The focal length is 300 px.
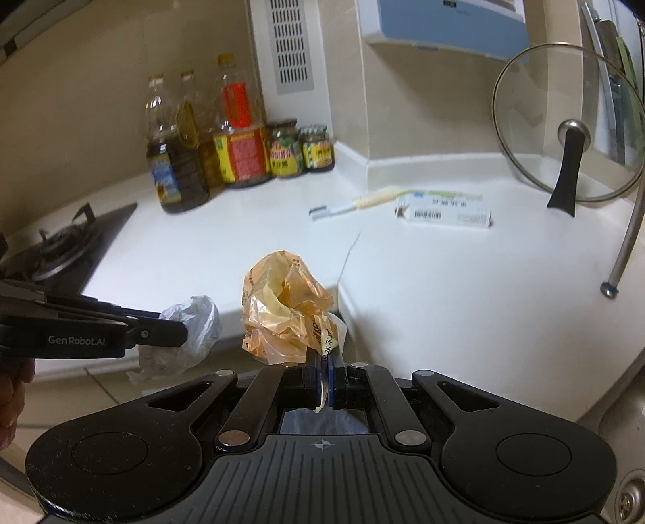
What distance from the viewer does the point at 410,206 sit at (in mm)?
405

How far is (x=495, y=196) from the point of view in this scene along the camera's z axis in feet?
1.539

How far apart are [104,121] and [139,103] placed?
11.8 centimetres

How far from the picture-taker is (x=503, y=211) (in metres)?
0.423

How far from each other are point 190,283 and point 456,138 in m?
0.509

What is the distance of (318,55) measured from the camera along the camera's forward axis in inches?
20.84

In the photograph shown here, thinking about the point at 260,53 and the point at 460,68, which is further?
the point at 260,53

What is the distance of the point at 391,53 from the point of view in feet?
1.205

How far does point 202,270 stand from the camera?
0.370m

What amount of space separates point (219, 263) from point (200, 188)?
25.6cm

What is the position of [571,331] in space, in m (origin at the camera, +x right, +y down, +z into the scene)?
(0.249, 0.051, 0.220)

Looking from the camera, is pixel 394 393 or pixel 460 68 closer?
pixel 394 393

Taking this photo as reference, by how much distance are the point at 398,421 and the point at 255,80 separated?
2.281 ft

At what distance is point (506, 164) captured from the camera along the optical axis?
20.44 inches

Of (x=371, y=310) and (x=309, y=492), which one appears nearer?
(x=309, y=492)

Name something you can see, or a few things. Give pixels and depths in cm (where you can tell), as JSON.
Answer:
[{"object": "crumpled orange plastic bag", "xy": [284, 312], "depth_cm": 13.7}, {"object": "gas hob", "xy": [60, 242]}, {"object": "metal rack leg", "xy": [625, 250]}, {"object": "toothbrush", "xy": [373, 199], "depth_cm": 46.8}, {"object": "flat white printed box", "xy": [448, 211], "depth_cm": 39.0}, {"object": "glass pot lid", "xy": [564, 128]}]

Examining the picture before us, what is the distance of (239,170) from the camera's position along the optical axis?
0.573m

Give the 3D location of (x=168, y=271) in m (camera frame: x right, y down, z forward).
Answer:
(-0.210, -0.011, 0.381)
